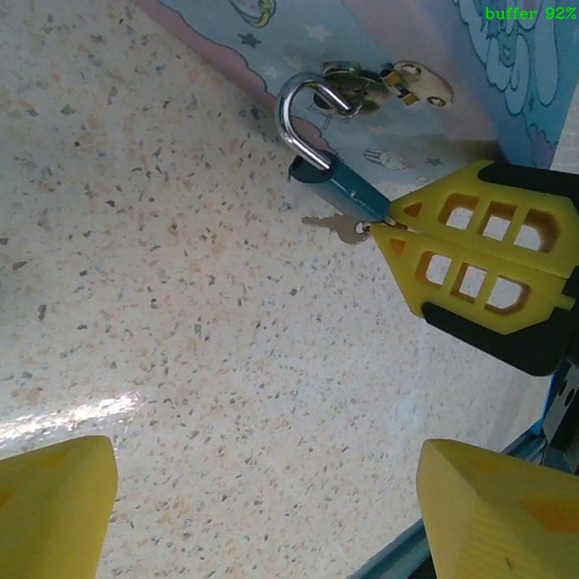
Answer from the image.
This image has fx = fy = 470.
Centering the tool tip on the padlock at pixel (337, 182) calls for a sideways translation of 2.0 cm to the right.
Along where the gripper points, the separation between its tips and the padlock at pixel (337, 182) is 6.7 cm.
